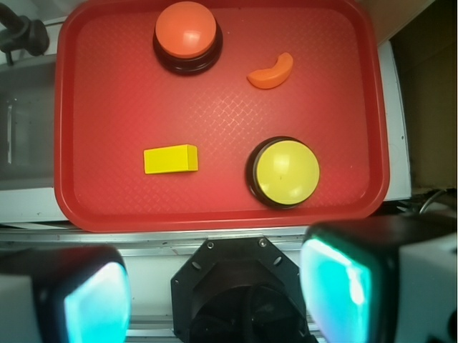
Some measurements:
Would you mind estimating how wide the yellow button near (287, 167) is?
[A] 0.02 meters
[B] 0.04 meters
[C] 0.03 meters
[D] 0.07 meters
D
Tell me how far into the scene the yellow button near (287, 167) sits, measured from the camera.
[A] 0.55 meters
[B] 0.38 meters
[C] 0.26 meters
C
